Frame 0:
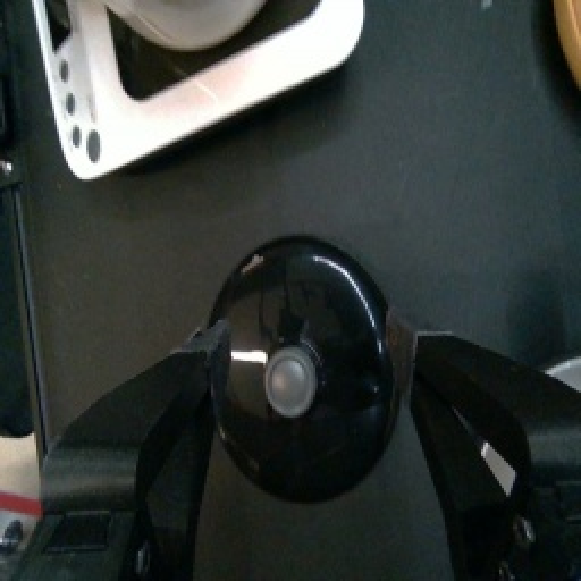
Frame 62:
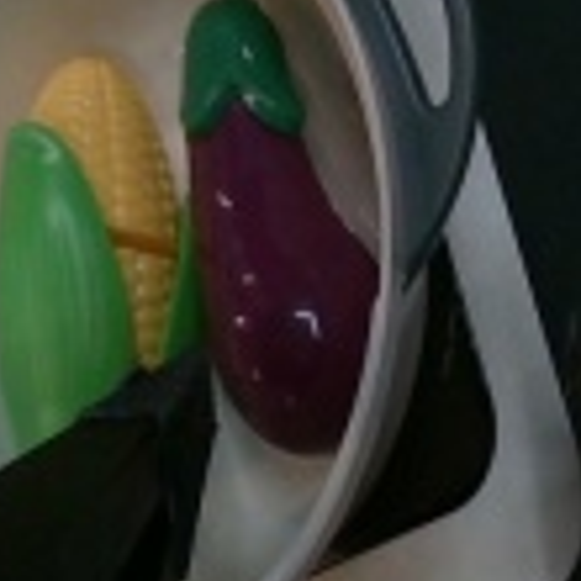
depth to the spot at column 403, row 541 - 20.3 centimeters
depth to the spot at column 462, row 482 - 20.0 centimeters
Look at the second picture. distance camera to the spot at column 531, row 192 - 19.9 centimeters
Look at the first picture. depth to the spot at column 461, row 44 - 19.9 centimeters
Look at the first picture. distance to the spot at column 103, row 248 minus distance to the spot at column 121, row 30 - 4.6 centimeters
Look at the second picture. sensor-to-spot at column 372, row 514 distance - 20.9 centimeters
